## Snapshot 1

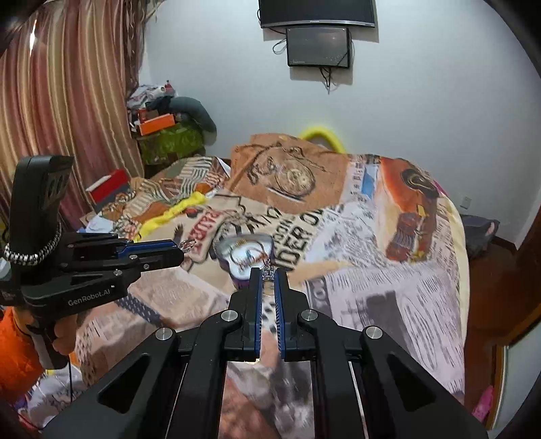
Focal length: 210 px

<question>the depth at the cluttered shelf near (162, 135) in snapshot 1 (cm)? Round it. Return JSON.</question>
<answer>{"answer_cm": 136}</answer>
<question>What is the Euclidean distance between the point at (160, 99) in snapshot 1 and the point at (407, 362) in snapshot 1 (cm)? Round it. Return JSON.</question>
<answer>{"answer_cm": 181}</answer>
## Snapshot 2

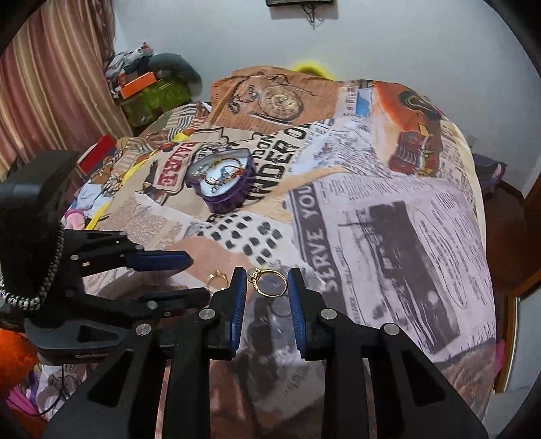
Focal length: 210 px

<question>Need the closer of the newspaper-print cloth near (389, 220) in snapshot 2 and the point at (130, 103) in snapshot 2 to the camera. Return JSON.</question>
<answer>{"answer": "newspaper-print cloth near (389, 220) in snapshot 2"}</answer>
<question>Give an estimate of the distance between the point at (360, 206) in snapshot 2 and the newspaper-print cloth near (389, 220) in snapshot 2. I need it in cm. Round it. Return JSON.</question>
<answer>{"answer_cm": 4}</answer>
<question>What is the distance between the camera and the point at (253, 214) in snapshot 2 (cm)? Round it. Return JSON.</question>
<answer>{"answer_cm": 21}</answer>
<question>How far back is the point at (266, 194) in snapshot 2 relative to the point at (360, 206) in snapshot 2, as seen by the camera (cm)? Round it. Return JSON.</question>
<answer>{"answer_cm": 6}</answer>
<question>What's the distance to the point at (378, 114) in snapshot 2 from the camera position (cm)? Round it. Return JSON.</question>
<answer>{"answer_cm": 47}</answer>
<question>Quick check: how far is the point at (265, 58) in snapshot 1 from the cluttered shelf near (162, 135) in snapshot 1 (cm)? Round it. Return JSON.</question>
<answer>{"answer_cm": 95}</answer>
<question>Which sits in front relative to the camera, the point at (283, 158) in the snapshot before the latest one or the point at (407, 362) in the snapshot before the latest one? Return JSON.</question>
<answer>{"answer": "point at (407, 362) in the snapshot before the latest one"}</answer>
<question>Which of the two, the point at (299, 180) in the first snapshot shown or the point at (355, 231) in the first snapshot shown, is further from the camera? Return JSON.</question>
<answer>{"answer": "point at (299, 180) in the first snapshot shown"}</answer>
